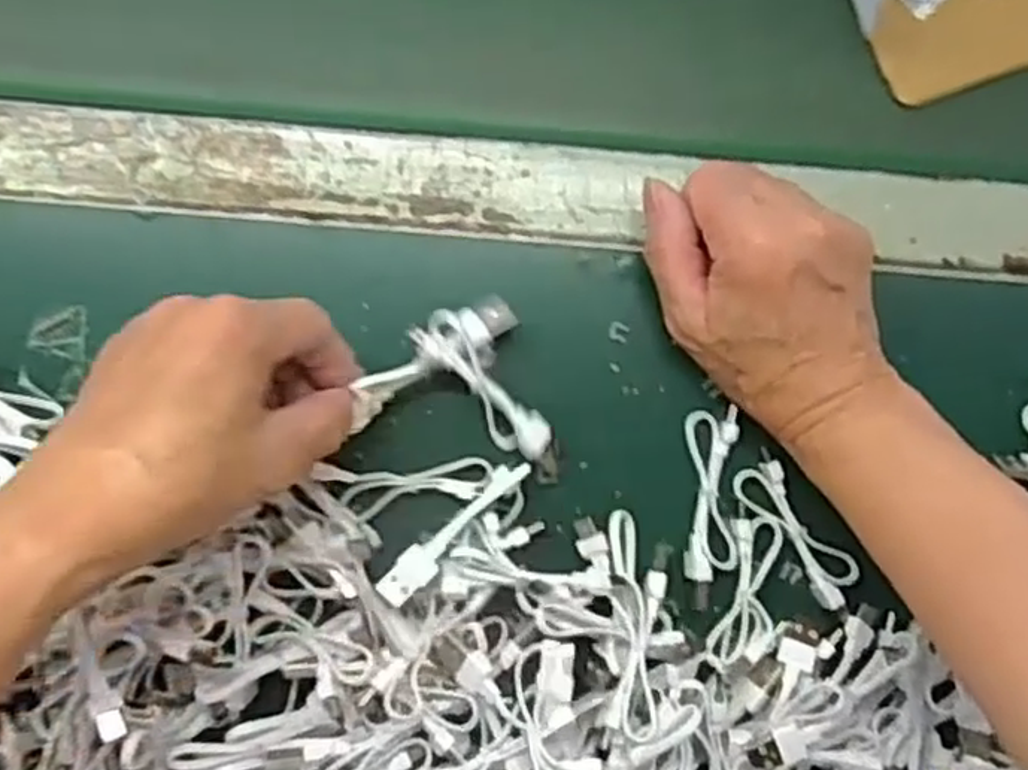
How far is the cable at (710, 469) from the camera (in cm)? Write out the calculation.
Edge pixels: (706, 411), (704, 607)
Physical size ≈ 8.0 cm
Size in pixels = √((706 − 704)² + (607 − 411)²) = 196 px
Focal length ≈ 960 px
Depth = focal length × physical size / size in pixels = 960 × 8.0 / 196 = 39.2 cm
